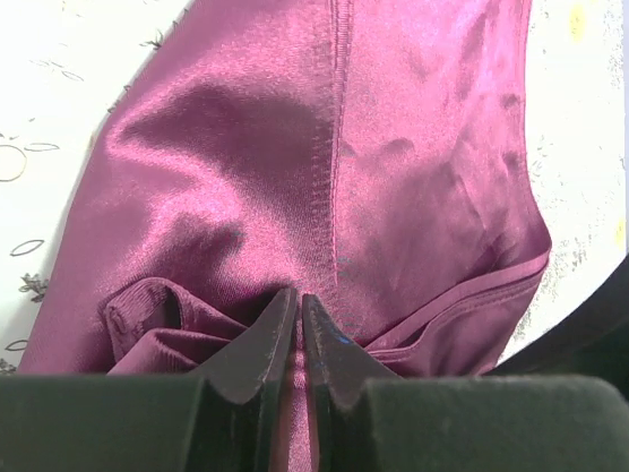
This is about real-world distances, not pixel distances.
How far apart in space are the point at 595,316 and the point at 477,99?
4.74 inches

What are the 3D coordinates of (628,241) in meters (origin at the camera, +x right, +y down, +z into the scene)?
(0.360, 0.007, 0.513)

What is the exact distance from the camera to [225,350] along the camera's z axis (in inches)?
3.62

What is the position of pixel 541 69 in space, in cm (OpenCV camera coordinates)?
(14.2, -10.4, 28.3)

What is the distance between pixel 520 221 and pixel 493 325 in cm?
7.0

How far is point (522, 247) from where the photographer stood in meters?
0.29

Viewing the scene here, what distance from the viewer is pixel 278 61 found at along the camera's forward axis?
14.3cm

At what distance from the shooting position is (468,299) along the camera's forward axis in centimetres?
24.8

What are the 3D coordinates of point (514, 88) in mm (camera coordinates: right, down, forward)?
(115, -84, 259)

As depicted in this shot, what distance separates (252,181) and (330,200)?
3.5 centimetres

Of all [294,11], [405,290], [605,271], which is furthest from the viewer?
[605,271]

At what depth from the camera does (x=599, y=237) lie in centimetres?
40.6

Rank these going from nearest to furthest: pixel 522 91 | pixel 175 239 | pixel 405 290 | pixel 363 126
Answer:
pixel 175 239 < pixel 363 126 < pixel 405 290 < pixel 522 91

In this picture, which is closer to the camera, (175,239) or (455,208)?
(175,239)

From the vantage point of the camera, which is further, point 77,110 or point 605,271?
point 605,271

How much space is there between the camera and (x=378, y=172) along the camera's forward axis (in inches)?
7.36

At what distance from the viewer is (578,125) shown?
34.0 centimetres

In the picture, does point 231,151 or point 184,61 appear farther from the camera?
point 231,151

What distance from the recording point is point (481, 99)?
23.6 cm

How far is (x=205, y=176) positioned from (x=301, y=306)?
0.192ft

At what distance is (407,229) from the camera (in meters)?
0.20
